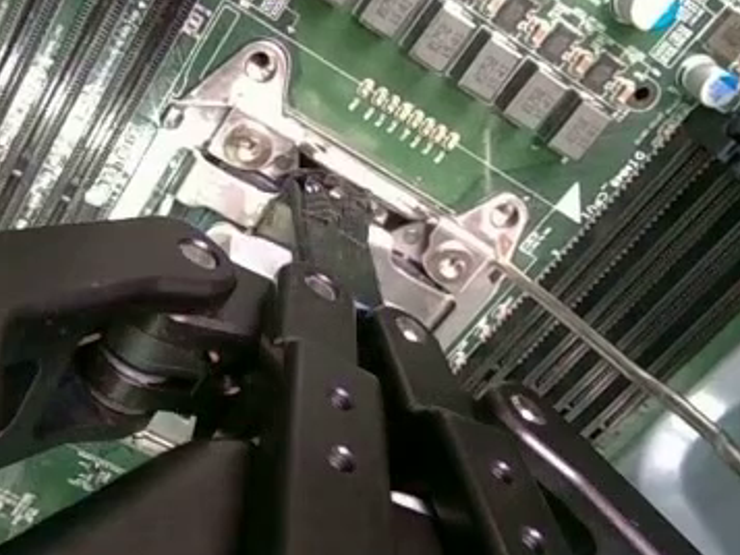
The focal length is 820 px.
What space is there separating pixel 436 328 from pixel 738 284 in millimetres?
61

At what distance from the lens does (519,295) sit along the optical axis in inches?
6.96

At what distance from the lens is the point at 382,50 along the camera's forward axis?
148 mm

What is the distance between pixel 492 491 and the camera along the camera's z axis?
3.72 inches

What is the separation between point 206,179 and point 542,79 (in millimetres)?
62

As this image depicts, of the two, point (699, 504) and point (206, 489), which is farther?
point (699, 504)

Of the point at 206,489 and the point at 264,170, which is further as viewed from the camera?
the point at 264,170

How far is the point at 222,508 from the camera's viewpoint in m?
0.080

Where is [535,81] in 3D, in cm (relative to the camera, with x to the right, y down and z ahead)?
(2.8, -3.4, 14.7)

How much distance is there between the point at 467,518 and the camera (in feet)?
0.299

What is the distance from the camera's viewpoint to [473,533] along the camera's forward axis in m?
0.089

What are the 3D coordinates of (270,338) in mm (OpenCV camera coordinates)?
(-14, 8, 110)

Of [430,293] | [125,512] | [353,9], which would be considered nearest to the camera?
[125,512]

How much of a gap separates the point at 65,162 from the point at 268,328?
63 millimetres

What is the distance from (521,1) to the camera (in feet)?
0.478

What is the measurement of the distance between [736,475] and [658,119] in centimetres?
7.6

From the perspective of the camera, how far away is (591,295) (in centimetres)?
17.6
